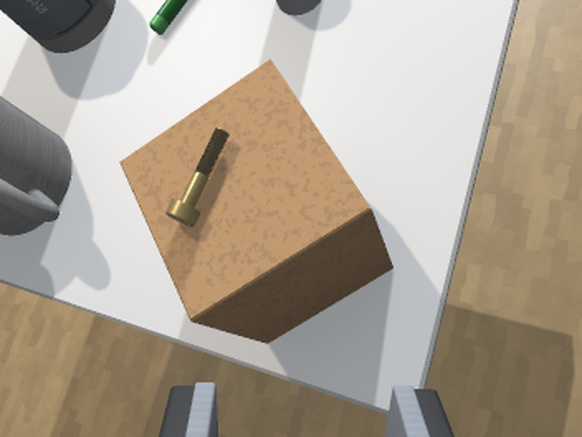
Does reaching the box @ x=257, y=212 mean moving the hand left or right? left
How big a vertical shift, in the gripper's frame, aims the gripper at the bolt? No need to be exact. Write numbers in words. forty-four millimetres up
so is the bolt left of the tool tip or what yes
Would a 140 millimetres advance of the TCP along its approach vector fall short of the box @ x=257, y=212? no
Is it an upward or downward move in the gripper's image to point at the box @ x=257, y=212? up
Robot, how far are your fingertips from point x=123, y=283? No need to be exact. Write numbers in words. one hundred seventy-six millimetres
